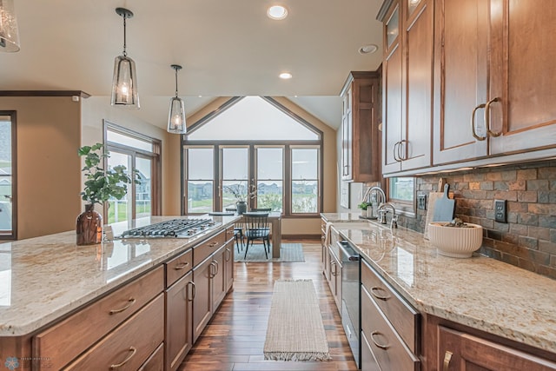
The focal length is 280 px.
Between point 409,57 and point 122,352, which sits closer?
point 122,352

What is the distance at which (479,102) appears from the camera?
41.5 inches

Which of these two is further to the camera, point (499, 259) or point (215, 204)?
point (215, 204)

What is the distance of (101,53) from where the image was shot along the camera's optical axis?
9.05ft

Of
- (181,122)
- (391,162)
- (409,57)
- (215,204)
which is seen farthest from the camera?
(215,204)

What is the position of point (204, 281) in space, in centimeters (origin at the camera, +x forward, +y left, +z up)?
(232, 61, -80)

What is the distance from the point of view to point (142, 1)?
196cm

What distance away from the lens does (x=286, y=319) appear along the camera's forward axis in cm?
267

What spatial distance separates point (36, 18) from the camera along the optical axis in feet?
7.36

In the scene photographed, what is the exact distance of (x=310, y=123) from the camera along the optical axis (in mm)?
6941

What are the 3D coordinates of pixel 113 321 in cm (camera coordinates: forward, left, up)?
(114, 67, -55)

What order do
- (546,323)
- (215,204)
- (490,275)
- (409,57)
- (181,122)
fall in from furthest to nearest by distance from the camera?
(215,204), (181,122), (409,57), (490,275), (546,323)

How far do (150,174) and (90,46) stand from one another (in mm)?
4120

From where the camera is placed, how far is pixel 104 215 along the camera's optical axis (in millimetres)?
3939

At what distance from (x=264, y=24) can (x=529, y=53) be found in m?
1.90

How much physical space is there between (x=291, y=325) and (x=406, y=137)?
1896 mm

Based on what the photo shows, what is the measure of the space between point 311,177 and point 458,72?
5.90 meters

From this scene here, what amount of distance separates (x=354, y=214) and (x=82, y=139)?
403 centimetres

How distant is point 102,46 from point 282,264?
375 cm

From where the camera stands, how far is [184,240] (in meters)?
1.91

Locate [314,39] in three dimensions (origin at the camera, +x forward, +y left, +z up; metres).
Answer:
(2.48, -0.33, 1.29)

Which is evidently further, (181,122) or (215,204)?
(215,204)

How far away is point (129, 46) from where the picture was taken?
8.48ft
